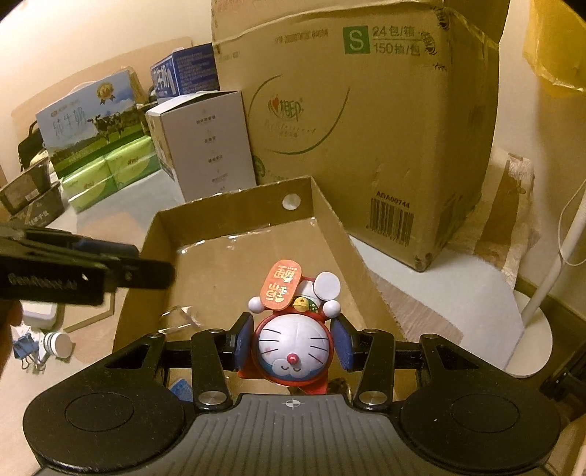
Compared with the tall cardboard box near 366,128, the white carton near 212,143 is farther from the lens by 5.6 in.
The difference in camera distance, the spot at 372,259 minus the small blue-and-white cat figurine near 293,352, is 7.8 in.
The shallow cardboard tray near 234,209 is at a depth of 13.9 in.
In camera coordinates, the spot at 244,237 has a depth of 14.4 in.
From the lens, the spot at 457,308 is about 9.7 in away.
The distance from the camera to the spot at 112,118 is 20.7 in.
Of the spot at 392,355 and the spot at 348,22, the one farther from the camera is the spot at 348,22.
